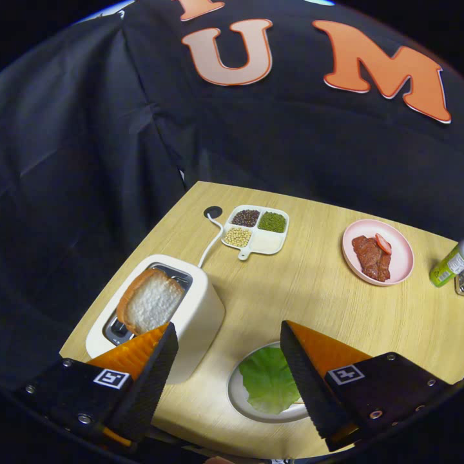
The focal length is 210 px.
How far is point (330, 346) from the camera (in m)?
0.096
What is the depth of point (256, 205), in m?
0.616
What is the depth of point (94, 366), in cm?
6.6
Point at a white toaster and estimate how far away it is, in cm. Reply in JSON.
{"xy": [198, 316], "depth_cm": 25.4}
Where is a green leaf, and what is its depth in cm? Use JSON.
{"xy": [269, 384], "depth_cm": 25.8}
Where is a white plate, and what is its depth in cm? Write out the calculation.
Pixel: (266, 242)
Opposite edges: (224, 228), (285, 239)
Apparent span = √((285 - 224)² + (239 - 228)²) = 62 px
Actual span ≈ 15.6 cm
Depth = focal length × actual span / apparent span = 210 × 15.6 / 62 = 52.8 cm
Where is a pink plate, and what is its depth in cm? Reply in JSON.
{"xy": [367, 227], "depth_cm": 48.0}
